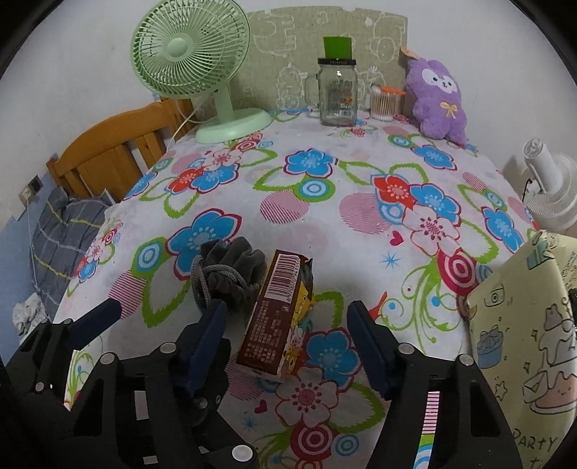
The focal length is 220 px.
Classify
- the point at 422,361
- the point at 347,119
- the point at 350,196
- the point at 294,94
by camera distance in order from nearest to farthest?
the point at 422,361
the point at 350,196
the point at 347,119
the point at 294,94

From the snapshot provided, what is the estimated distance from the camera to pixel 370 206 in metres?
0.226

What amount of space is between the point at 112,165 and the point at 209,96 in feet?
1.576

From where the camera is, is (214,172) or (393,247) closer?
(393,247)

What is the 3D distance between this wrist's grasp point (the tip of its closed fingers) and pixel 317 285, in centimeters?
5.3

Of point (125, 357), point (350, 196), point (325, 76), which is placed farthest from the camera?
point (325, 76)

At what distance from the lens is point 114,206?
506 millimetres

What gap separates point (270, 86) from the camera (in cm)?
44.7

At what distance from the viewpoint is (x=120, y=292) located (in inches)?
7.39

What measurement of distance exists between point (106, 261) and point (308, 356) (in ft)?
0.883

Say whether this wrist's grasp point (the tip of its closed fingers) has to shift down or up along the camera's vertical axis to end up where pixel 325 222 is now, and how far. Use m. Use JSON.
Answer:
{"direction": "up", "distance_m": 0.061}

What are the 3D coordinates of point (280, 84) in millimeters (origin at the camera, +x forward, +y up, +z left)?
(440, 401, 16)

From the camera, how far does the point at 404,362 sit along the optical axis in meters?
0.065

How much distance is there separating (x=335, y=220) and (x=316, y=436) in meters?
0.190

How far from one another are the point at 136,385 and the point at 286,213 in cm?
20.4

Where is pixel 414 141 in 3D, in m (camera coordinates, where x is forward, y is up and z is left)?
(0.332, 0.199, -0.241)

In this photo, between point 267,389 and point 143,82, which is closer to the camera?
point 267,389

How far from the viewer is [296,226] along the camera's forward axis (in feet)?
0.720

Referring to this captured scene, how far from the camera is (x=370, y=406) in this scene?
111mm

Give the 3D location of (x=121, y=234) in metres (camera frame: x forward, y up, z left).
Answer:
(0.248, 0.018, 0.231)

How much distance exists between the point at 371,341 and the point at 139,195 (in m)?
0.385

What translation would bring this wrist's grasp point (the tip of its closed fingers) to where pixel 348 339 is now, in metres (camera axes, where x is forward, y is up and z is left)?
(0.015, -0.029, -0.043)

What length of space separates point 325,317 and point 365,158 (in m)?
0.244

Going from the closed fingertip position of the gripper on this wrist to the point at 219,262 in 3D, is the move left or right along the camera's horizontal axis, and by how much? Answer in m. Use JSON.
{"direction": "left", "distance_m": 0.051}

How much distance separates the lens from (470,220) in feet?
0.653

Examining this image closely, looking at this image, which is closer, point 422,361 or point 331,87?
point 422,361

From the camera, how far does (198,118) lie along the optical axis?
20.37 inches
